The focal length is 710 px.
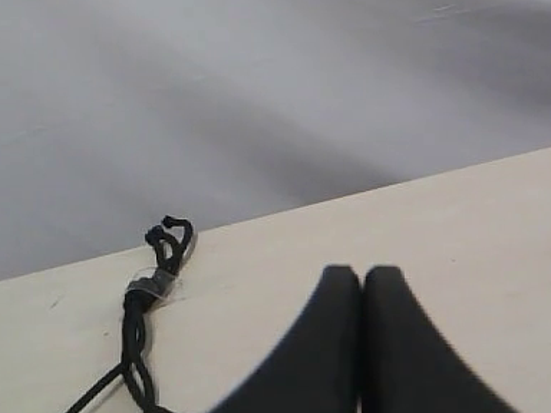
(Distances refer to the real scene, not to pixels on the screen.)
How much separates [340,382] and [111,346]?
537 mm

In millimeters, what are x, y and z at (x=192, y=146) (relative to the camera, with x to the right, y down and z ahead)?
(-119, -87, 1034)

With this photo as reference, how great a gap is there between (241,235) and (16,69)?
528mm

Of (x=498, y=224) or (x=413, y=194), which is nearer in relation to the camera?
(x=498, y=224)

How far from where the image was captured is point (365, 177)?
1.000 m

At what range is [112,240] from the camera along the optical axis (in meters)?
1.130

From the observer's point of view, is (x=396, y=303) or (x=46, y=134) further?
(x=46, y=134)

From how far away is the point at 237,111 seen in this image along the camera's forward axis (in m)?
0.995

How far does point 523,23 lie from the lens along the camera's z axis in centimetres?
85.9

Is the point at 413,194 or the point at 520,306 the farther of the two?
the point at 413,194

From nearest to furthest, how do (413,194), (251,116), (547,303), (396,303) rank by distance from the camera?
1. (396,303)
2. (547,303)
3. (413,194)
4. (251,116)

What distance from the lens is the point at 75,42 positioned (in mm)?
992

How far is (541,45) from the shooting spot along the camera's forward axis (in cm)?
86.7

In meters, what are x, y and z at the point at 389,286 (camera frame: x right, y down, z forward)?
(0.017, 0.012, 0.108)

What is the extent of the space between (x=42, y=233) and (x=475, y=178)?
755mm

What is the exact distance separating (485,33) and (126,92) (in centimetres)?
50.1

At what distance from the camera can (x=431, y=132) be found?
0.952 metres

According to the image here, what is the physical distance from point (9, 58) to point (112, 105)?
154mm

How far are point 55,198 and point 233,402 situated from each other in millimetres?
1090

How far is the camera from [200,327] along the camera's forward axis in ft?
1.870

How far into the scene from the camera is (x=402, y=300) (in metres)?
0.103

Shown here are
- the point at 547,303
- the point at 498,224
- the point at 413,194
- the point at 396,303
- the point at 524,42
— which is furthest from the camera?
the point at 524,42

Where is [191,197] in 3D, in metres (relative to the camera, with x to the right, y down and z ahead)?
(-0.124, -0.015, 1.072)
